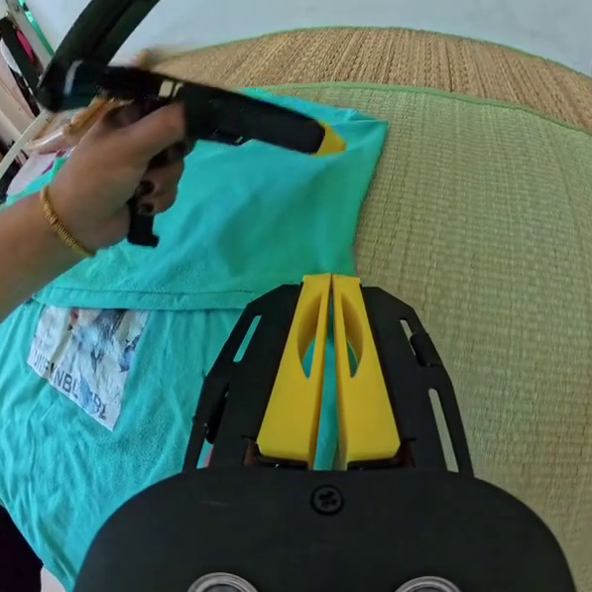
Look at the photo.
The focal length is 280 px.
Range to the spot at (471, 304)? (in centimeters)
The depth is 29.2 centimeters.

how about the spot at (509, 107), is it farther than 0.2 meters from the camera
Yes

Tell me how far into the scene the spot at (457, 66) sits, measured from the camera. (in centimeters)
48.0 centimeters.

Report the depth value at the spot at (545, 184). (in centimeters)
Somewhere near 31.2 centimeters.

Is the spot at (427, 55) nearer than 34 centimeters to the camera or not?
No

